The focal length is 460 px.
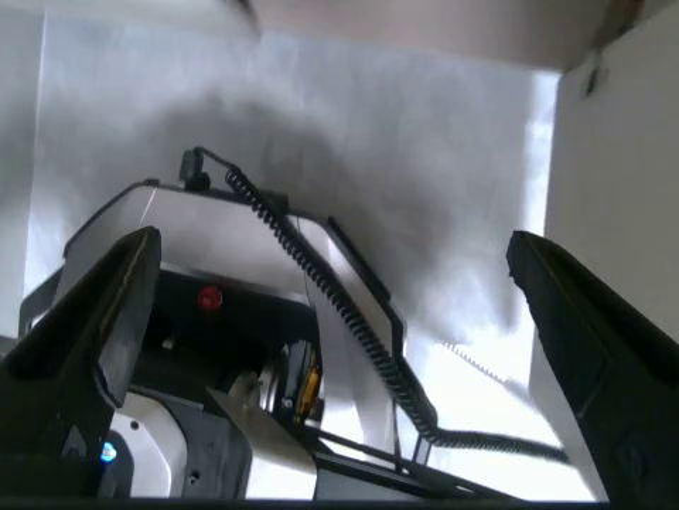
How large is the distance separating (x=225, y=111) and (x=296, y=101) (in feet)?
0.397

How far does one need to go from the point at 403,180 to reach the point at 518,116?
18.6 cm

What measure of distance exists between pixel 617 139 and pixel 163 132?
2.174 ft

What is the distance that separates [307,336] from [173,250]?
189mm

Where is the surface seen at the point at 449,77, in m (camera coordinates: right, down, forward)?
(0.162, -0.264, 0.700)

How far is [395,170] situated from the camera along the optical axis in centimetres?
73.6

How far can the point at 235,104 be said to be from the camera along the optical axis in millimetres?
751

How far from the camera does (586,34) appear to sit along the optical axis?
550 mm

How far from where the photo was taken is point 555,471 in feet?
2.605

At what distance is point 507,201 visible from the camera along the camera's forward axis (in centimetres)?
72.1

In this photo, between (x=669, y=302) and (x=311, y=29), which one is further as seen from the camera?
(x=311, y=29)

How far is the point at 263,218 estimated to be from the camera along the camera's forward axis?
1.681 ft

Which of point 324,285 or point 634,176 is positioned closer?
point 634,176

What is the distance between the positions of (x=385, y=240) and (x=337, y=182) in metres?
0.122

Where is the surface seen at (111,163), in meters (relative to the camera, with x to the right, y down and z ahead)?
(-0.410, -0.164, 0.802)

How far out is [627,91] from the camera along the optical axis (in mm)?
395

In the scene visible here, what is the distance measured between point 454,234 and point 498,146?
0.475 ft

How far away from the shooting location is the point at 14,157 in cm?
78.2

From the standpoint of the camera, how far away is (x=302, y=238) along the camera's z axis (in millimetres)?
511

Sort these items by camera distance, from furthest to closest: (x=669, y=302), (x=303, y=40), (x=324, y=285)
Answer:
1. (x=303, y=40)
2. (x=324, y=285)
3. (x=669, y=302)

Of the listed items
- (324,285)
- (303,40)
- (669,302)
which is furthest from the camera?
(303,40)

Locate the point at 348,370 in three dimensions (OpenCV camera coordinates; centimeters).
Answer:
(1.0, 13.2, 53.4)

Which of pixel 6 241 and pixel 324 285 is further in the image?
pixel 6 241
